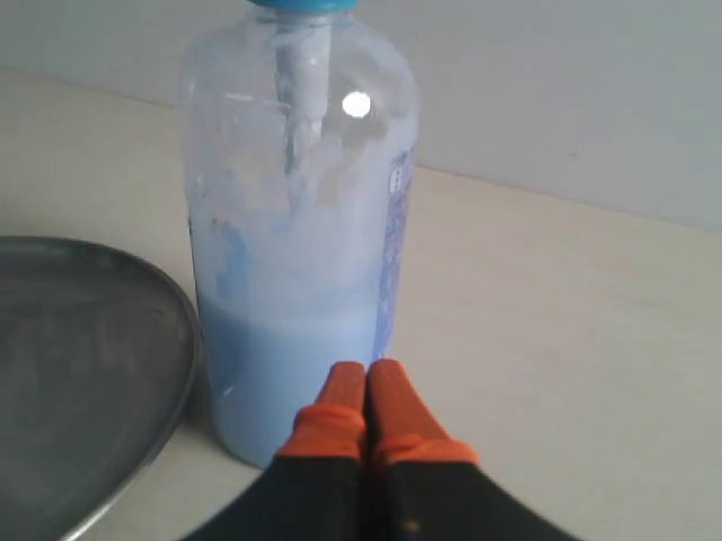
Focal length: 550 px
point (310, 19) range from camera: 14.7 cm
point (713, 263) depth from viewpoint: 39.4 cm
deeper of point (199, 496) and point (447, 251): point (447, 251)
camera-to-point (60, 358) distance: 28.3 cm
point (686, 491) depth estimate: 23.5 cm
